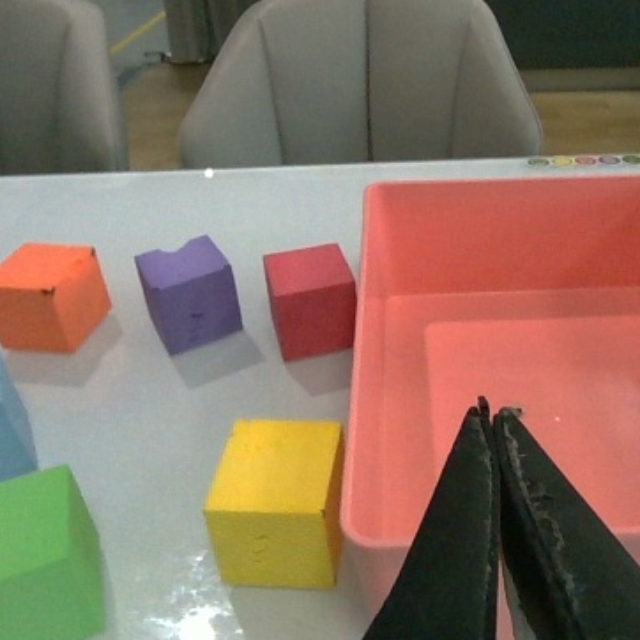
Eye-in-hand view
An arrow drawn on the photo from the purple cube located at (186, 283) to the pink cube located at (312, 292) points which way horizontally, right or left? Right.
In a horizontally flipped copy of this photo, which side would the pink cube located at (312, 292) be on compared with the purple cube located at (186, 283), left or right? Left.
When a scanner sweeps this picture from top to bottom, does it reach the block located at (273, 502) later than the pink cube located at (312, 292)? Yes.
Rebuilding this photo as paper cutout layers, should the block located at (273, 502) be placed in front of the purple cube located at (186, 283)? Yes.
